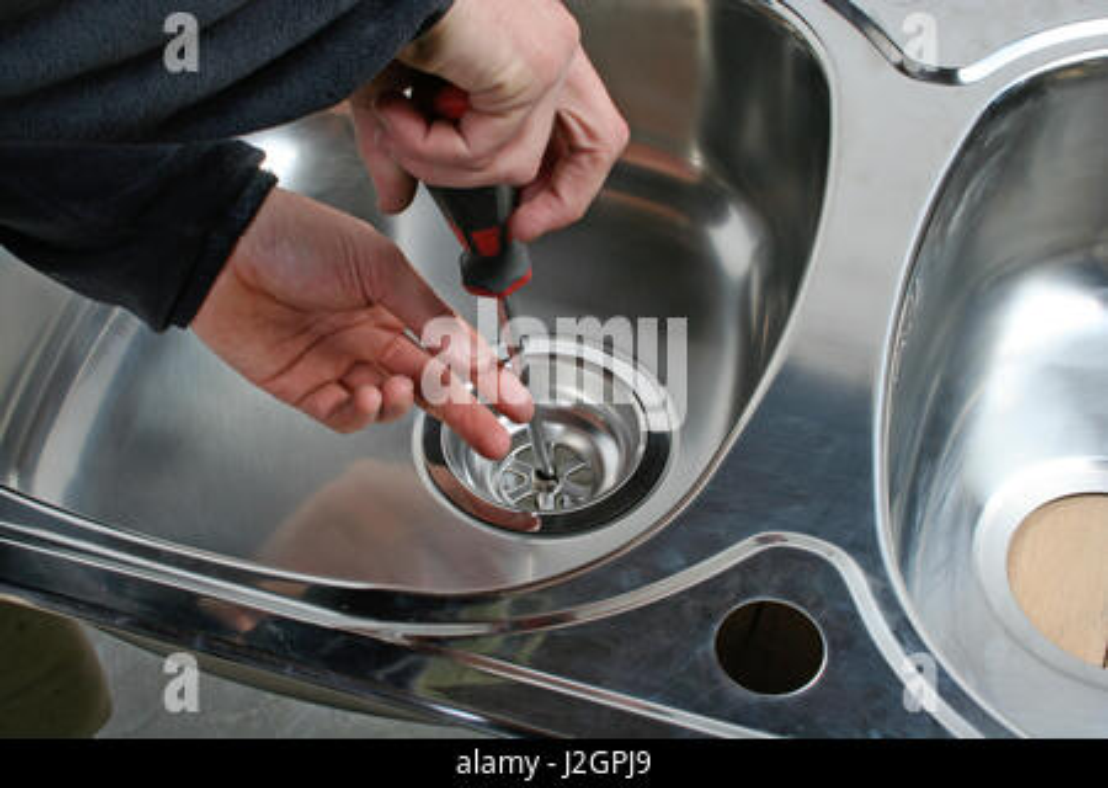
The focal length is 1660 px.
The width of the sink faucet hole seen at x=771, y=648 is 0.036 m.
In camera coordinates, the screwdriver shaft has a depth of 0.730 m.
From the viewpoint of this photo, the sink faucet hole seen at x=771, y=648 is 0.544 m away.
The width of the drain strainer is 0.103 m.
